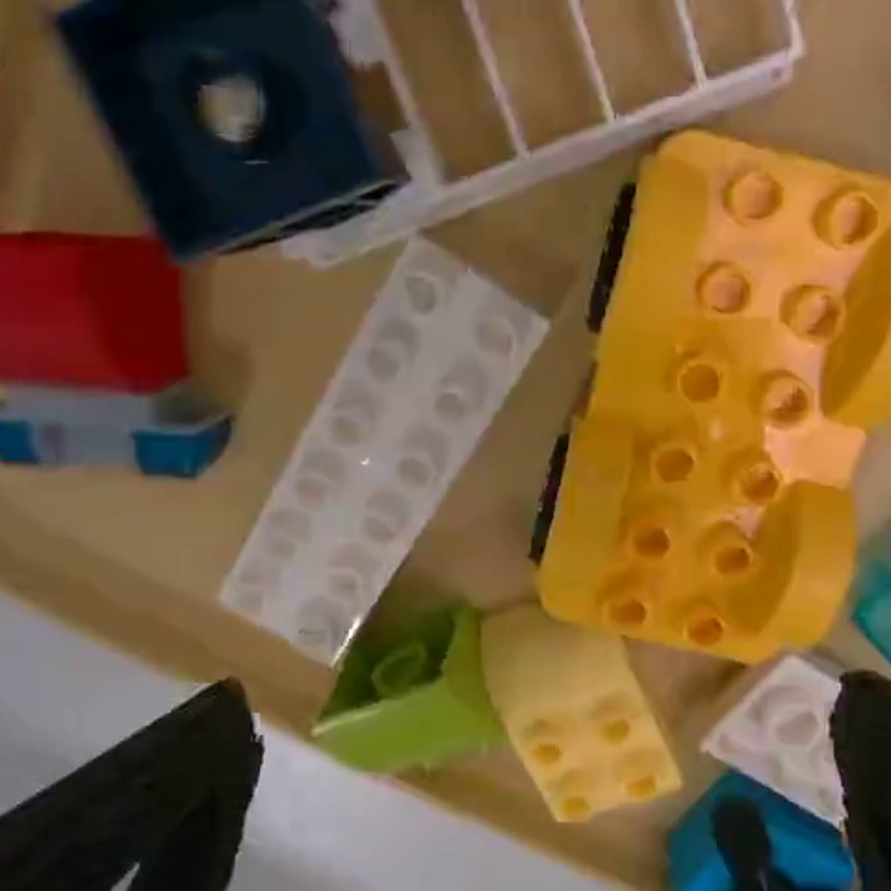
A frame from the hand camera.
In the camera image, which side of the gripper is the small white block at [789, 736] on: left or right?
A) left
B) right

B)

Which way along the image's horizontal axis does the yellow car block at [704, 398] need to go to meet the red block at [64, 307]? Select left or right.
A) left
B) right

A)

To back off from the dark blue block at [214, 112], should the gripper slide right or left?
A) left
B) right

B)

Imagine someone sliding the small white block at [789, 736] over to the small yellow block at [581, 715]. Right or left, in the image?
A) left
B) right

A)

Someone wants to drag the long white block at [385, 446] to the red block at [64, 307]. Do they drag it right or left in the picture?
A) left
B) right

A)

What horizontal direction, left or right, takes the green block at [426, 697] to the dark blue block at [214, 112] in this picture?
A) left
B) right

A)

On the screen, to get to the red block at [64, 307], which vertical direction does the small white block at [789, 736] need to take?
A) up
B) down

A)

